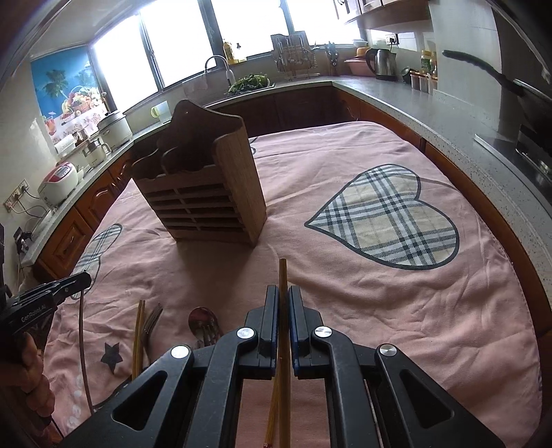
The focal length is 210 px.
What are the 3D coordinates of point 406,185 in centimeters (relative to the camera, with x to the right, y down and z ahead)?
(18.8, -7.7, 27.0)

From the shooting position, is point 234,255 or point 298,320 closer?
point 298,320

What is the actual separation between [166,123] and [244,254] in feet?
4.500

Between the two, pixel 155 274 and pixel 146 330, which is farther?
pixel 155 274

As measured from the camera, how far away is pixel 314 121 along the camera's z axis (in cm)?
117.1

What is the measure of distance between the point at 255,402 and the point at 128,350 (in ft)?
0.564

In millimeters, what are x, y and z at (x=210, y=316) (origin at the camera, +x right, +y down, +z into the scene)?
(-69, 78, 191)

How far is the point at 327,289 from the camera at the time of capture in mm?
201

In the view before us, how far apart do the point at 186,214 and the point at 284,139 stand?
34.4 centimetres

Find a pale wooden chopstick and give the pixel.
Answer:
(283, 275)

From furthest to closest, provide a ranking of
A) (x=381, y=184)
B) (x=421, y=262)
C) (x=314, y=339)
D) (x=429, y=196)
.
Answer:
(x=381, y=184) > (x=429, y=196) > (x=421, y=262) > (x=314, y=339)

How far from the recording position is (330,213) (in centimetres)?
27.5

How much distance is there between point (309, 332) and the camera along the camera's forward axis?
8.3 cm

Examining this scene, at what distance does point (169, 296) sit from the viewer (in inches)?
9.14

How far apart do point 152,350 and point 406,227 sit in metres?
0.328

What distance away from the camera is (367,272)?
0.662 feet

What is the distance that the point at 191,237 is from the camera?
29.0 centimetres

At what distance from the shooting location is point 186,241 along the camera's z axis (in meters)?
0.297
